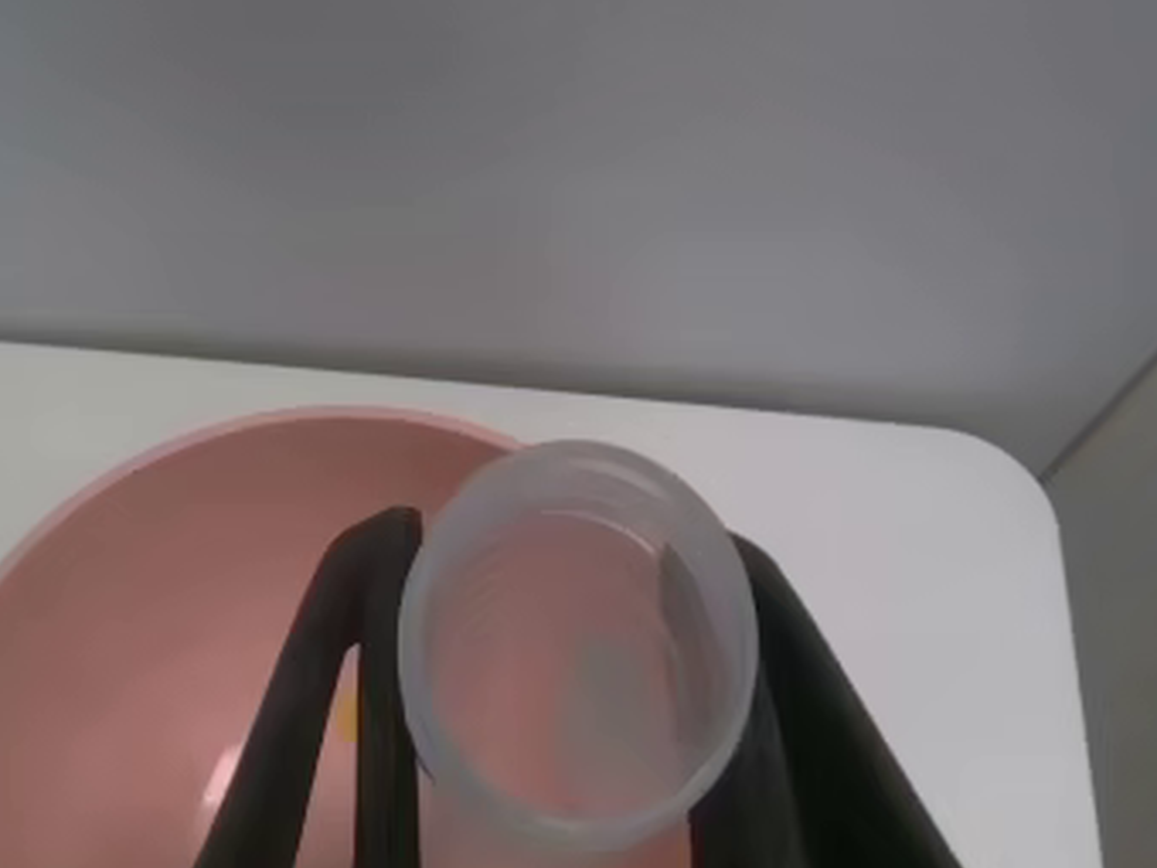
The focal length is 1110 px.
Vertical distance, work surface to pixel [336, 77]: 9.7cm
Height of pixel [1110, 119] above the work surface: 10.1cm
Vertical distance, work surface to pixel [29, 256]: 3.5cm
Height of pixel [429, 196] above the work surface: 6.6cm
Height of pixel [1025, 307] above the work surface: 4.6cm
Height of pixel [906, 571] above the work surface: 0.0cm
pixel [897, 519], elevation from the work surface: 0.0cm
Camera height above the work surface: 25.8cm
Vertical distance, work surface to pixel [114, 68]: 9.5cm
